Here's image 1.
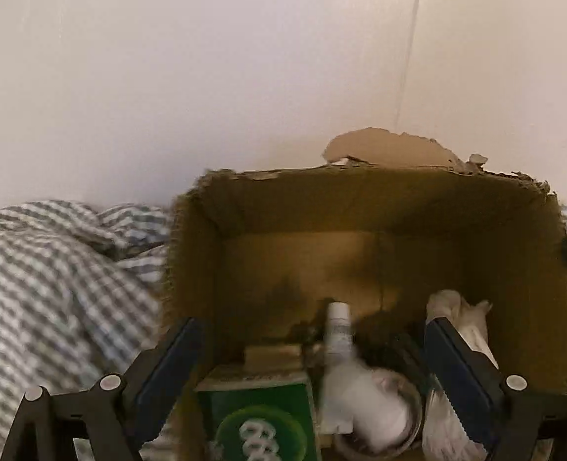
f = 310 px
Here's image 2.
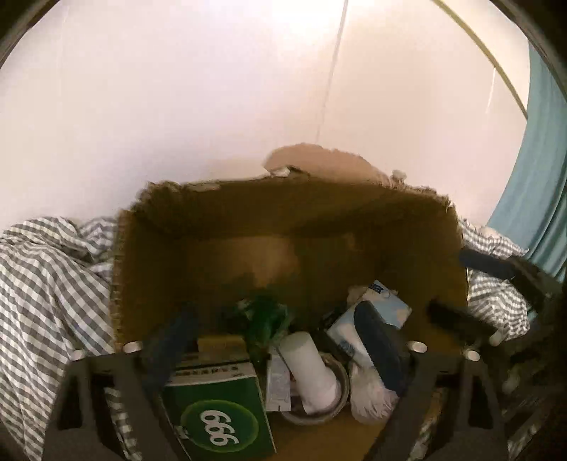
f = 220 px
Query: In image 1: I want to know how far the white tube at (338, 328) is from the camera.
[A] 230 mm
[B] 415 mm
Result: [A] 230 mm
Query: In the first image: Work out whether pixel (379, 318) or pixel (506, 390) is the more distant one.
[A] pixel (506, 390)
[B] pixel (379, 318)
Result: [B] pixel (379, 318)
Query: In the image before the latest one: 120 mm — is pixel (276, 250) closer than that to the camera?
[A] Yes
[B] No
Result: [B] No
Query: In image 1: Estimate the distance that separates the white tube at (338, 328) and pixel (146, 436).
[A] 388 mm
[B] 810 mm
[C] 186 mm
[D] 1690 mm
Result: [C] 186 mm
